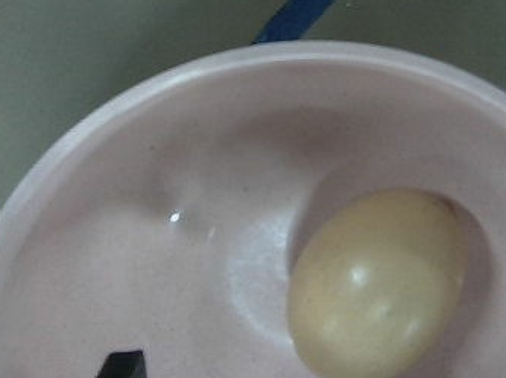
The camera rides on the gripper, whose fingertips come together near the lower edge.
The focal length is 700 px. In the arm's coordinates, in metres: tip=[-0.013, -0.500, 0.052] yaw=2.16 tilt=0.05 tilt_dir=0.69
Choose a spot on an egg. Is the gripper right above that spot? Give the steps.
Egg: pixel (377, 278)
Where the gripper would land: (349, 324)
Offset right in the picture: about 0.008 m
Offset up in the picture: about 0.012 m
Picture right, in the arm's axes = (cos(yaw), sin(yaw)) = (cos(2.16), sin(2.16)) = (-0.556, 0.831)
Picture up, in the arm's axes = (-sin(yaw), cos(yaw)) = (-0.831, -0.556)
Move = offset right * picture right + offset up * picture up = 0.008 * (-0.556, 0.831) + 0.012 * (-0.831, -0.556) = (-0.014, 0.000) m
New position = tip + move = (-0.013, -0.500) + (-0.014, 0.000) = (-0.027, -0.500) m
Distance to move = sqrt((-0.014)^2 + 0.000^2) = 0.014 m
Lined up (within 0.02 m)? 0.014 < 0.02, so yes
